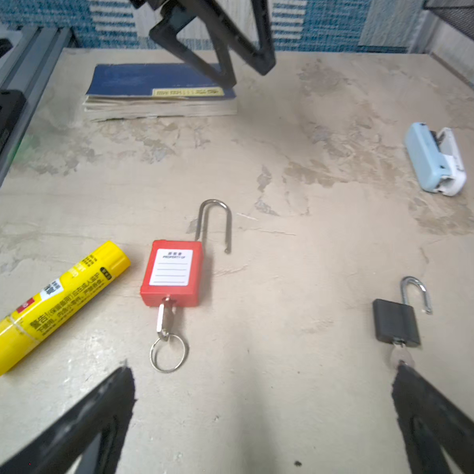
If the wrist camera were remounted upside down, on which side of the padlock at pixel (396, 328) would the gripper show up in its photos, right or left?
right
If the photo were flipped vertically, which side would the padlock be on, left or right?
right
